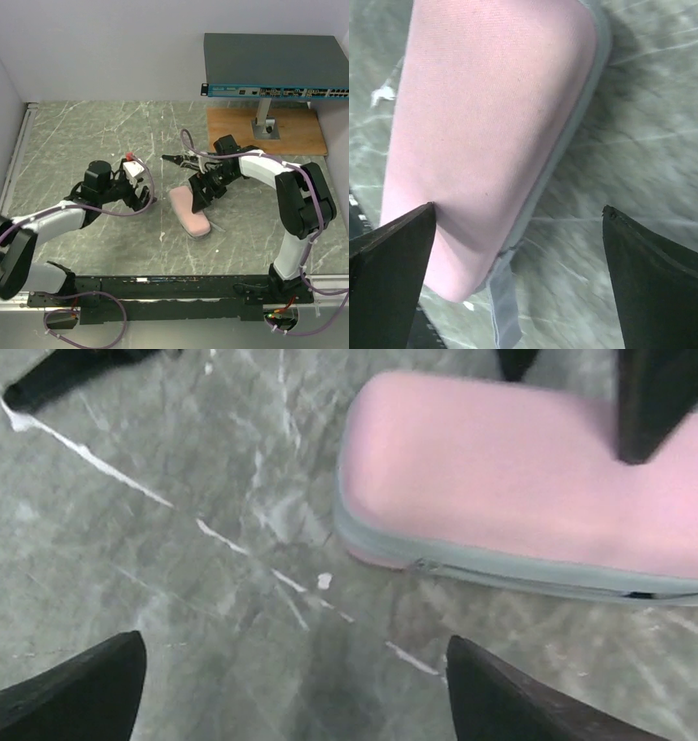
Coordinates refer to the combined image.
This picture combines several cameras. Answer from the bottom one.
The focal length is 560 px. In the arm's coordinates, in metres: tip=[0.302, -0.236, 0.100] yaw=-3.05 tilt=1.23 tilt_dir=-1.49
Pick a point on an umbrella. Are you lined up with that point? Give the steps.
Umbrella: pixel (567, 488)
Where the gripper would land if lowered straight down: (298, 695)
Error right in the picture ≈ 0.097 m
Error up in the picture ≈ 0.067 m
Picture right, in the arm's axes = (cos(yaw), sin(yaw)) = (cos(-3.05), sin(-3.05)) = (-0.996, -0.091)
Picture up, in the arm's axes = (-sin(yaw), cos(yaw)) = (0.091, -0.996)
Move = error right × picture right + error up × picture up = 0.097 × (-0.996, -0.091) + 0.067 × (0.091, -0.996) = (-0.091, -0.076) m
Target = tip + move = (0.302, -0.236) + (-0.091, -0.076) = (0.211, -0.312) m
Distance to move = √((-0.091)² + (-0.076)²) = 0.119 m
Lined up (within 0.02 m)? 0.119 ≥ 0.02, so no
